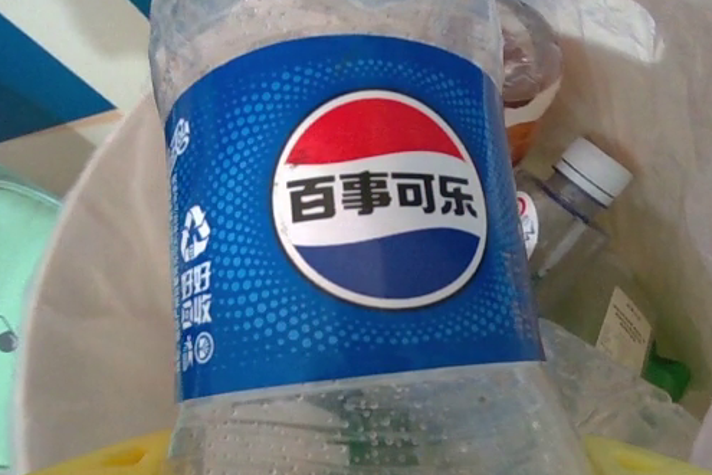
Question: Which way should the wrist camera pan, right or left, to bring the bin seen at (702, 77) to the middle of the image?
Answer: Right

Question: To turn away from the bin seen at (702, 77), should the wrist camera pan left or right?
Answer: Left

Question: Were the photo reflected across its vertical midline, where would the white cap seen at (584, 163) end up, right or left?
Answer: Left

